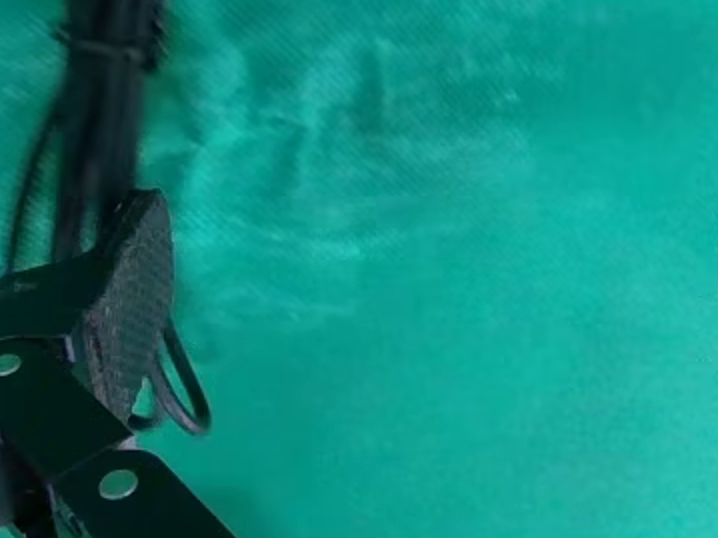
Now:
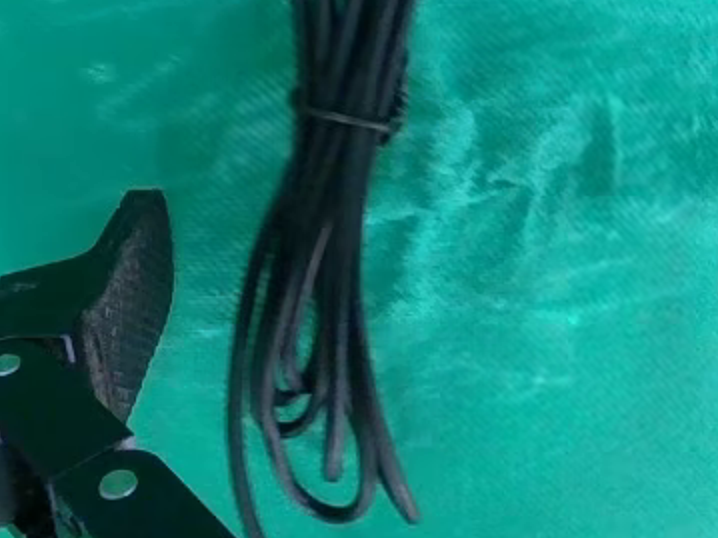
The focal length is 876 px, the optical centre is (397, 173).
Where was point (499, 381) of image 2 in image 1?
[284, 309]
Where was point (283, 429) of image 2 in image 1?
hidden
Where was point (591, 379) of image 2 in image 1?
[372, 309]
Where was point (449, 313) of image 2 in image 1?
[228, 244]
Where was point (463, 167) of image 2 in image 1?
[233, 103]
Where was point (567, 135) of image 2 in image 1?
[336, 74]
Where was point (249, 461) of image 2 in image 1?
hidden
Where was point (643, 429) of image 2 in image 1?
[426, 357]
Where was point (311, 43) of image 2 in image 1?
out of view
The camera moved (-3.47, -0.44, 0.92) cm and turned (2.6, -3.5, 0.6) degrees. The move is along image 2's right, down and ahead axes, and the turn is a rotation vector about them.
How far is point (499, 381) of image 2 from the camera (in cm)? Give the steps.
Same point in image 1: (284, 309)
Lens distortion: small
Corrected for the turn = (284, 309) rotated by (-2.6, 3.5, -0.6) degrees = (339, 350)
Parallax in x = 339 − 499 = -160 px
Pixels from centre = 339 − 397 = -58 px
Depth = (focal length × move right − pixels from centre × move ahead) ÷ parallax = (876 × (-3.47) − (-58) × 0.92) ÷ (-160) = (-3039.72 − (-53.36)) ÷ (-160) = -2986.36 ÷ (-160) = 18.7 cm
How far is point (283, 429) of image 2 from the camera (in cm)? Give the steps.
Same point in image 1: hidden, so can't triangulate
Estimated depth ≈ 17.0 cm
